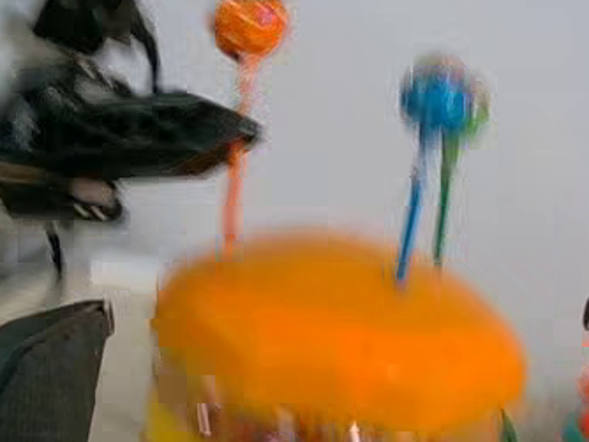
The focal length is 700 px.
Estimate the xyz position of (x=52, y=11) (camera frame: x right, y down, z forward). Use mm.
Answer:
(-79, -68, 237)

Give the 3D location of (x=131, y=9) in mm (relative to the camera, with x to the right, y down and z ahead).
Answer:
(-54, -71, 242)

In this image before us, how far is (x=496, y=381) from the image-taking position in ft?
0.675

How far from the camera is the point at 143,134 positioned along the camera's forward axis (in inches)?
9.43

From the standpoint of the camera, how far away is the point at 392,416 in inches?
7.52

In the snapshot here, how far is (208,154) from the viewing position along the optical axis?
0.769 ft

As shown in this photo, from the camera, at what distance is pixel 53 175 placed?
256mm

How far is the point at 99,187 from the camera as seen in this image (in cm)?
25.8

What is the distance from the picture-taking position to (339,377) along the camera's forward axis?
7.49 inches

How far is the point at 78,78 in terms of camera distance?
0.268 m

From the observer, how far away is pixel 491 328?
8.66 inches

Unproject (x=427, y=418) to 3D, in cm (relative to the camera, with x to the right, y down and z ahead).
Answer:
(3.8, 5.7, 19.3)
